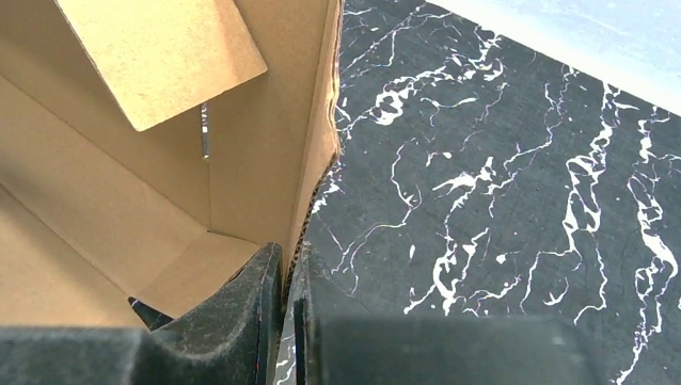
Input: Range to the surface at column 30, row 159, in metres? Leave out the unit.
Output: 0.286
Input: Range to the surface at column 303, row 108, in metres? Leave out the unit.
Output: 0.157
Input: Range to the surface at column 377, row 180, in metres? Leave out the unit.
Output: 0.328
Input: Range to the surface at column 52, row 54, in metres? Leave out the unit.
Output: 0.255
Input: Range to the surface at column 384, row 106, in metres? Leave out the unit.
Output: 0.379
Input: Range to the surface at column 653, row 147, in metres? Leave out the unit.
Output: 0.405
Input: More than 0.2 m between the camera and the surface at column 257, row 278? Return a boolean.
Output: false
